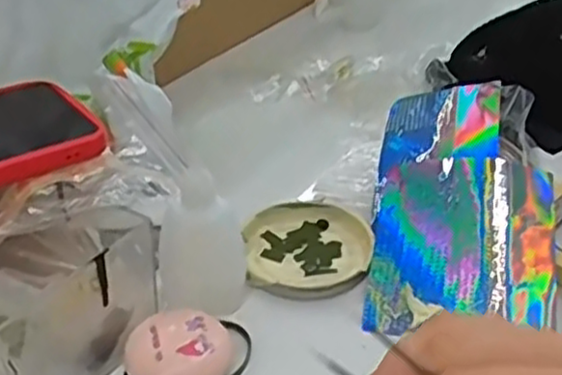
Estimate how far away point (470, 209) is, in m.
0.42
